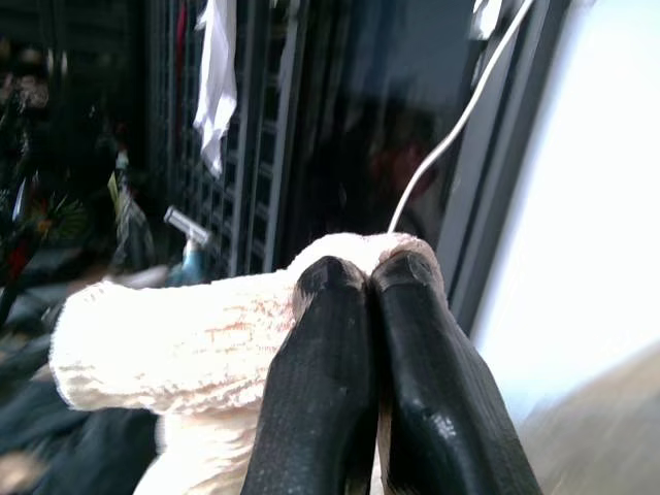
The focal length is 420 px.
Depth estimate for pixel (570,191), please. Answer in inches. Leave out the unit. 24.7
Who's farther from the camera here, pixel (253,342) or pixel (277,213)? pixel (277,213)
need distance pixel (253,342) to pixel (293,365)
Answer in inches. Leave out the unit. 1.6
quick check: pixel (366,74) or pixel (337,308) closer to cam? pixel (337,308)
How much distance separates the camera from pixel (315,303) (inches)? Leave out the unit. 2.8
